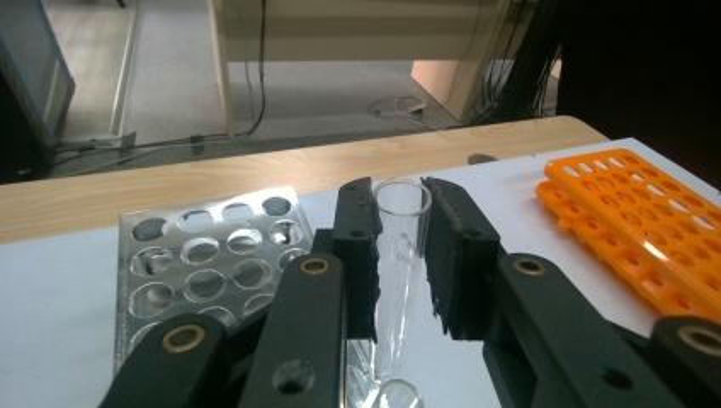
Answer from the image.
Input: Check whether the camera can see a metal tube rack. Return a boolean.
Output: True
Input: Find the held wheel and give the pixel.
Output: I'd need a view that shows the held wheel, and this one doesn't.
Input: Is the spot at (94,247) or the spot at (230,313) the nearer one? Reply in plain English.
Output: The spot at (230,313), I think.
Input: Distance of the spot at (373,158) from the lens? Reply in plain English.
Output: It's roughly 44.5 cm from the lens.
